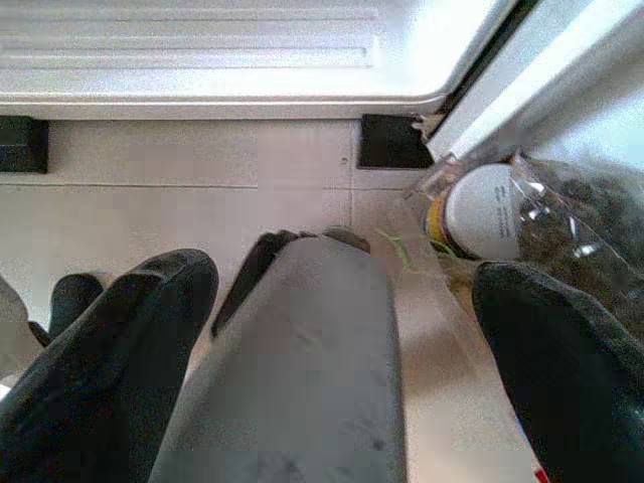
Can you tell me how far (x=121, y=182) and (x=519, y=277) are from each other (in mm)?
573

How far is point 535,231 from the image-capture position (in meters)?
0.258

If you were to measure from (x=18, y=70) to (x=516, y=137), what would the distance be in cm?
51.3

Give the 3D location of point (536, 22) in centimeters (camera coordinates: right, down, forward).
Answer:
(11.8, -11.8, 22.4)

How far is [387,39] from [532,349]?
1.377 feet

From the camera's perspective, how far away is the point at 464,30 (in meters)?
0.340

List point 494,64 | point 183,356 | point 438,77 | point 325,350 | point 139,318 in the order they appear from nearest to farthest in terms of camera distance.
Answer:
point 139,318 < point 183,356 < point 325,350 < point 494,64 < point 438,77

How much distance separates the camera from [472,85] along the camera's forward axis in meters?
0.336

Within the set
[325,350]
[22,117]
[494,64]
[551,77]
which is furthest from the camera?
[22,117]

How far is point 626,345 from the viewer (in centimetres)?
6.2

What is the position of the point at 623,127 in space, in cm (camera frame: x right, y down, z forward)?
(16.5, -6.0, 22.4)

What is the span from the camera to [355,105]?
1.616 feet

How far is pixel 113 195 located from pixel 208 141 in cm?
15.1

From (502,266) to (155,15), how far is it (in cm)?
48.0

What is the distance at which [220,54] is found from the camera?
0.439 metres

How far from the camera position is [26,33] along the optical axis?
44.8 cm

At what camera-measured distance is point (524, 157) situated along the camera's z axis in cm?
27.2

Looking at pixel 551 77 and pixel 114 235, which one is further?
pixel 114 235

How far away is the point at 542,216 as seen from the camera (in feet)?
0.836

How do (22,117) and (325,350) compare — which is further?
(22,117)

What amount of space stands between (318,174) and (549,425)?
1.621 feet

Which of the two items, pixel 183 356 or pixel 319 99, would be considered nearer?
pixel 183 356

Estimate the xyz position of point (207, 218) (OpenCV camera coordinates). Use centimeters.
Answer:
(-15.6, -2.4, 55.4)
